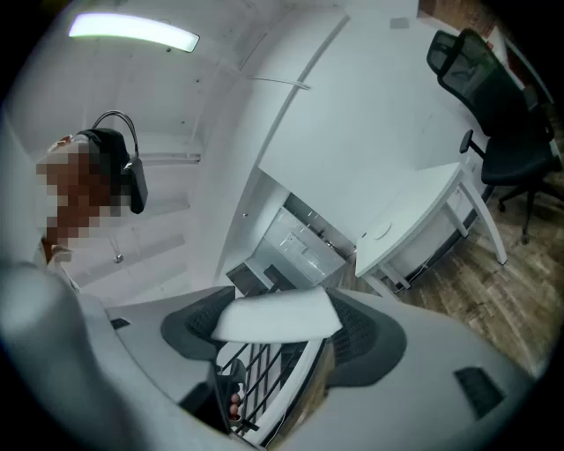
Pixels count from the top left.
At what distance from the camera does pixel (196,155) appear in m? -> 2.07
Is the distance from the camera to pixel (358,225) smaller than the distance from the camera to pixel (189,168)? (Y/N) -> Y
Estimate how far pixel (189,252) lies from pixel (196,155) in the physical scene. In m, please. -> 3.01
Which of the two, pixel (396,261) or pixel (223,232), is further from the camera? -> pixel (223,232)
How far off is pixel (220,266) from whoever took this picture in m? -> 3.07
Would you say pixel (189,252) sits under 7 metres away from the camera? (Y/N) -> Y
